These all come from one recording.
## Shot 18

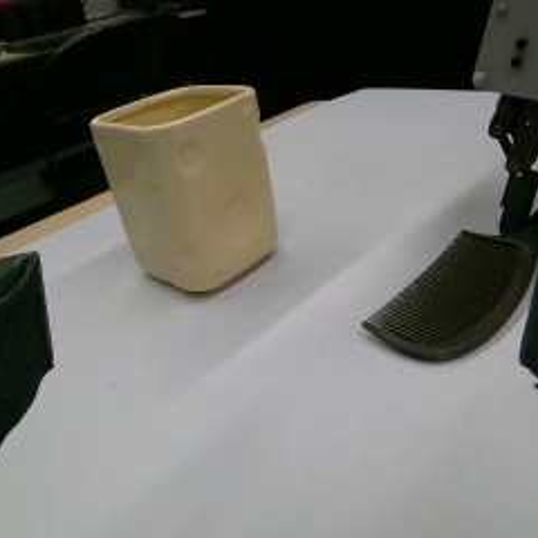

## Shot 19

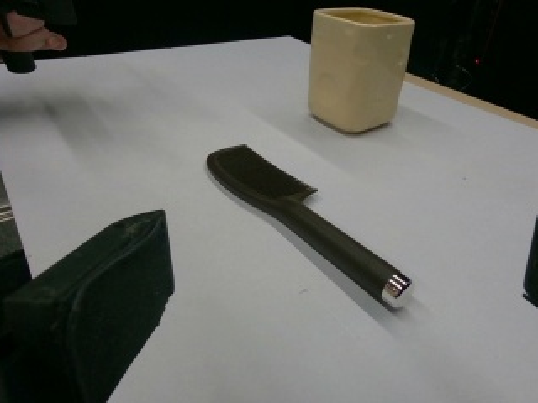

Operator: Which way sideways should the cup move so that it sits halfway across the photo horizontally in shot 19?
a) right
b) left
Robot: b
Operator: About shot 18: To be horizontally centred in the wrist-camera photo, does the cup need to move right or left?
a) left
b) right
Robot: b
